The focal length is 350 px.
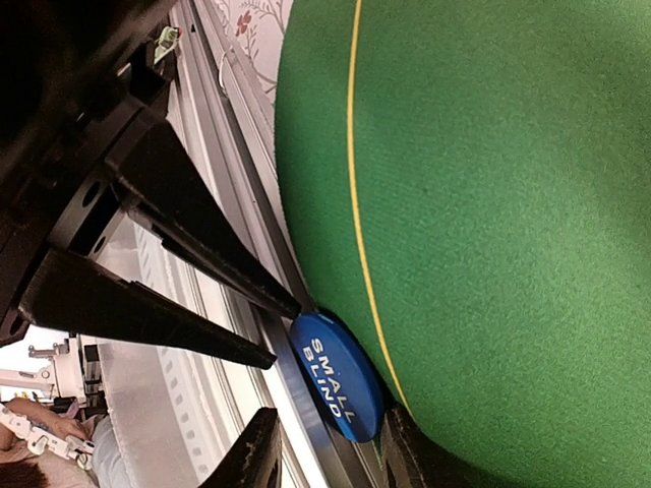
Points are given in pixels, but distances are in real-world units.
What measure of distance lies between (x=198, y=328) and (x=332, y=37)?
0.096 meters

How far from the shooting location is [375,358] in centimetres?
8.5

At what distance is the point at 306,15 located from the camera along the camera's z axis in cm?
10.5

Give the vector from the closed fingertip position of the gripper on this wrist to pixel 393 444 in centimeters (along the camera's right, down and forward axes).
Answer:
(1.5, -0.2, -1.8)

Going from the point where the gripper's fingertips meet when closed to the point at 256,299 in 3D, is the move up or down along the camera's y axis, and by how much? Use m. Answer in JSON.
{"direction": "up", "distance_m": 0.035}

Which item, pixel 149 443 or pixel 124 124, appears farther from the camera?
pixel 149 443

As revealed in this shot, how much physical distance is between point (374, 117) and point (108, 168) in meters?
0.068

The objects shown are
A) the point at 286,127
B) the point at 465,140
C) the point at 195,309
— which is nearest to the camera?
the point at 465,140

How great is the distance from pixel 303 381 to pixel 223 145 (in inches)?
4.81

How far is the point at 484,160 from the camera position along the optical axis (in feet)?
0.209

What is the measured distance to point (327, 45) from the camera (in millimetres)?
97

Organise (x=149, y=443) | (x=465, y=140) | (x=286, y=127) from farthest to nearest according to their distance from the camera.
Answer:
(x=149, y=443) → (x=286, y=127) → (x=465, y=140)

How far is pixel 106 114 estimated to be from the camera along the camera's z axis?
0.070m

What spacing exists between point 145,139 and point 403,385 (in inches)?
3.45

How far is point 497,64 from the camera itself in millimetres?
60

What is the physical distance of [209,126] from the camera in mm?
168

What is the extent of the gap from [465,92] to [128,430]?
0.458m

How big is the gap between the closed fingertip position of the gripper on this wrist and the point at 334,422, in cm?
1.3

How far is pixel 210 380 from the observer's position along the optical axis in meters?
0.150

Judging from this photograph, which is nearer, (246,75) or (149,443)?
(246,75)

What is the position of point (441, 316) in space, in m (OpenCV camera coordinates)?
(0.024, 0.016, 0.070)

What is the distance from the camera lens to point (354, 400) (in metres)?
0.092

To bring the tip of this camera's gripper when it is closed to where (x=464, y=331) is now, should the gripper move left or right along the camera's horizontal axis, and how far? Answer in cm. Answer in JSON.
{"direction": "right", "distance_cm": 2.7}

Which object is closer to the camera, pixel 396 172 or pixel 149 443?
pixel 396 172

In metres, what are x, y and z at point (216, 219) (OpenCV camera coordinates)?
(-0.030, -0.006, 0.090)

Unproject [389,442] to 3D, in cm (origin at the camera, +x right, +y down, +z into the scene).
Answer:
(1.6, 5.2, 7.9)

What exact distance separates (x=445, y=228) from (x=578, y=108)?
37 millimetres
